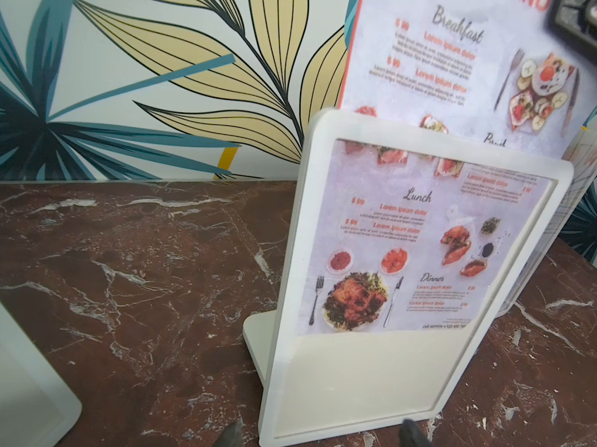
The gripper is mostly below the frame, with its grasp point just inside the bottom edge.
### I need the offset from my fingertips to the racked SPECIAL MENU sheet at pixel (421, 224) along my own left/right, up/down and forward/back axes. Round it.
0.06 m to the right, then 0.03 m up, then 0.10 m forward.

